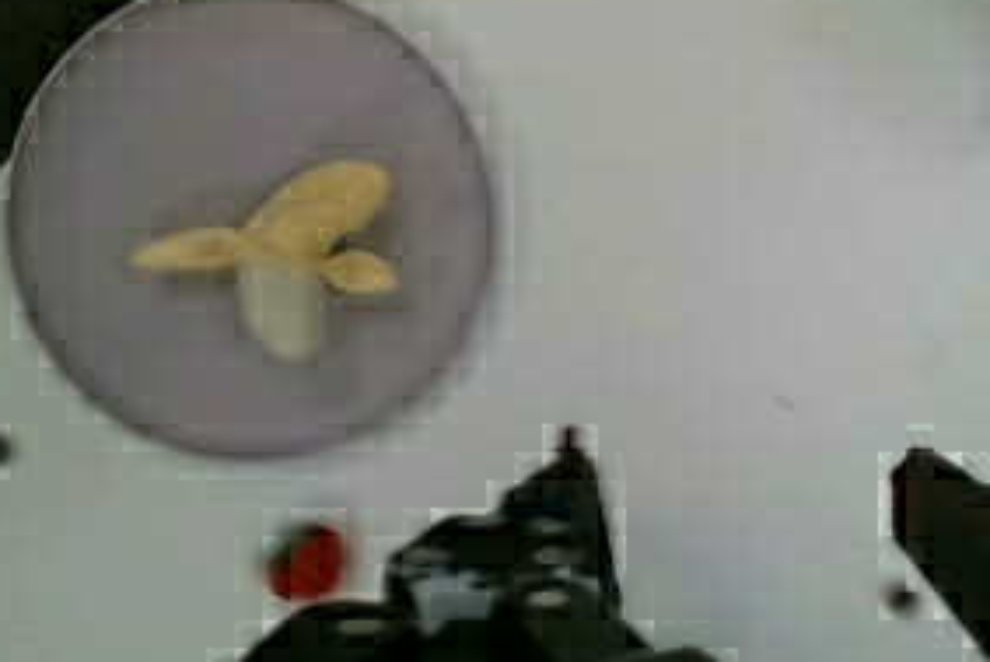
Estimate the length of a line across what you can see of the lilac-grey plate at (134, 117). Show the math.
Real span ≈ 23.6 cm
Opposite edges: (8, 218), (491, 218)
Span in pixels = 491 - 8 = 483 px
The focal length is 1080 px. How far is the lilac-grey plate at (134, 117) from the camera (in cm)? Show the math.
Depth = focal length * real span / span in pixels = 1080 * 23.6 / 483 = 52.8 cm
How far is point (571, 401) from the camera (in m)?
0.555
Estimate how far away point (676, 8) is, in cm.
55.5
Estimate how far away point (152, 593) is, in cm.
54.9
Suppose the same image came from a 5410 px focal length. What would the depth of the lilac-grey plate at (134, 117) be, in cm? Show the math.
Depth = focal length * real span / span in pixels = 5410 * 23.6 / 483 = 264.3 cm
